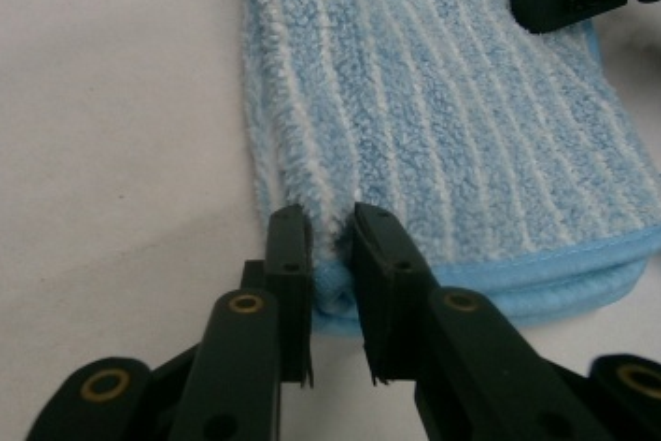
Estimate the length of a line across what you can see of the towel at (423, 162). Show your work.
Real size ≈ 13.4 cm
Edge pixels: (254, 162), (650, 162)
Apparent size = 650 − 254 = 396 px
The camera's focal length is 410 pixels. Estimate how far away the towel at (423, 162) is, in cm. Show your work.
Distance = focal length × real size / apparent size = 410 × 13.4 / 396 = 13.9 cm
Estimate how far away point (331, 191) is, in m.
0.099
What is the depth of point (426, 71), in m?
0.142
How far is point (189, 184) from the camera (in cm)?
11.8
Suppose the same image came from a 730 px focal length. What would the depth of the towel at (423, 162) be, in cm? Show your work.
Distance = focal length × real size / apparent size = 730 × 13.4 / 396 = 24.7 cm
